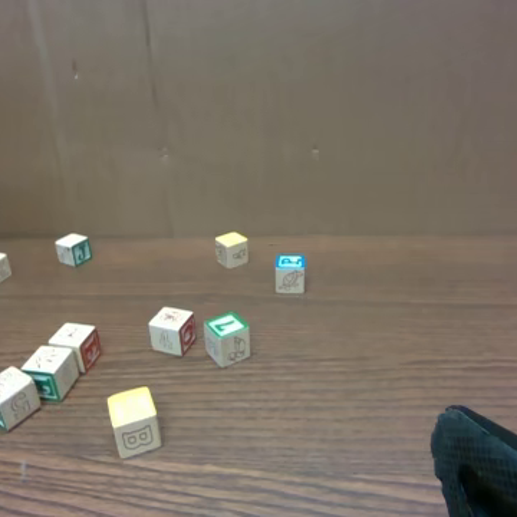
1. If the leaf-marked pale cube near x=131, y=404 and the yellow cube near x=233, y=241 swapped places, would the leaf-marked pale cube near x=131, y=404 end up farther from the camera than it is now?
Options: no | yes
yes
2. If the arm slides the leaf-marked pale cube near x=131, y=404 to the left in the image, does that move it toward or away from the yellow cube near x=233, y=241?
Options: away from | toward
away from
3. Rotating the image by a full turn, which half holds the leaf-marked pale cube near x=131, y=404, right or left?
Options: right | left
left
